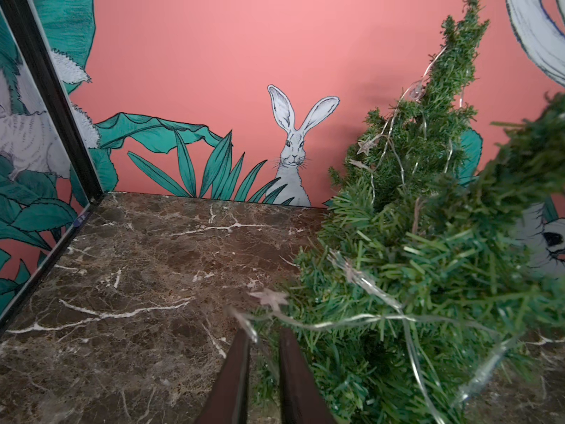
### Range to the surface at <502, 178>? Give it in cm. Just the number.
12.4

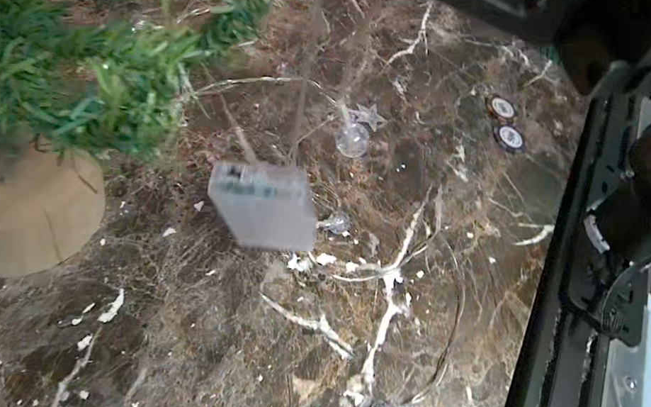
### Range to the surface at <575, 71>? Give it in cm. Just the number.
16.5

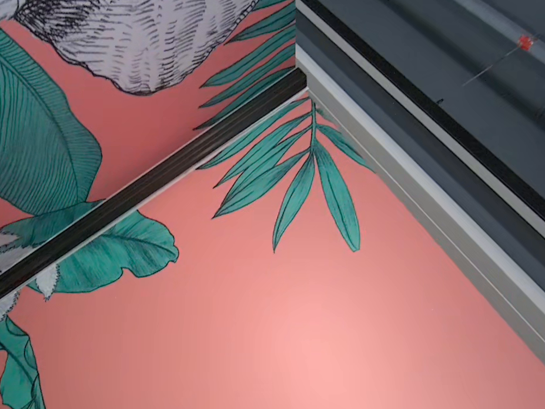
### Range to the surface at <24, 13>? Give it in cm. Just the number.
47.0

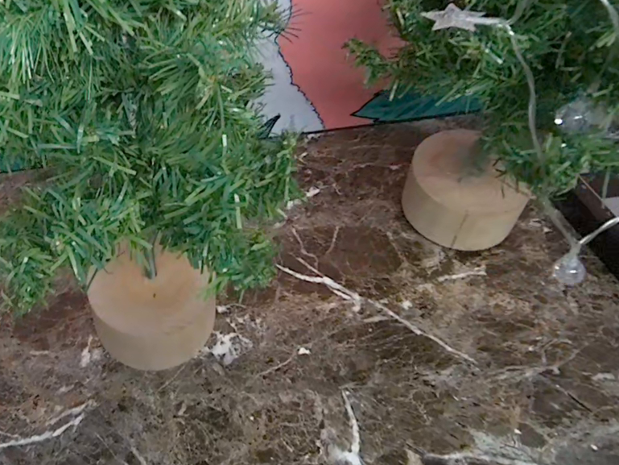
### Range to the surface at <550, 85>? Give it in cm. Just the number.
39.2

